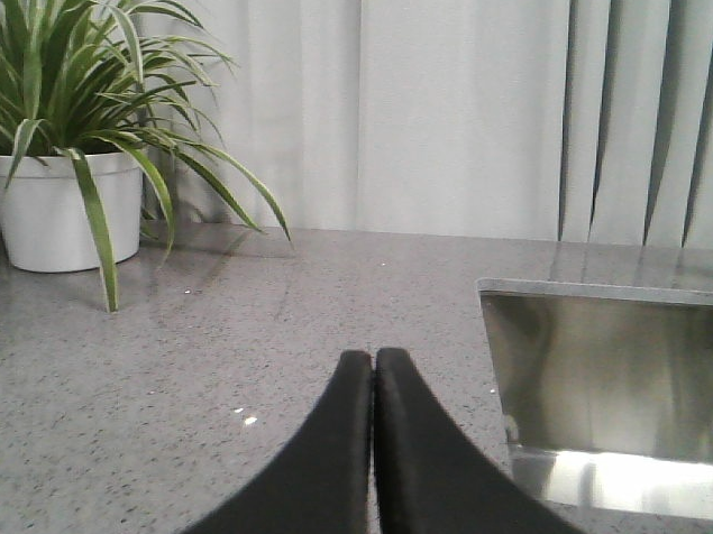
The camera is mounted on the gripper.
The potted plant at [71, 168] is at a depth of 55.1 cm.
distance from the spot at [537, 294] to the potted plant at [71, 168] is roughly 50.3 cm
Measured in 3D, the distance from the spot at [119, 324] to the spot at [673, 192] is 67.2 cm.
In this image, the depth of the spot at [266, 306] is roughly 52.9 cm.
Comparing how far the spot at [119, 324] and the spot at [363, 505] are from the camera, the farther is the spot at [119, 324].
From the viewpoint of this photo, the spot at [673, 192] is 72.5 cm away.
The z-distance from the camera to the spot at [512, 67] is 70.8 cm.
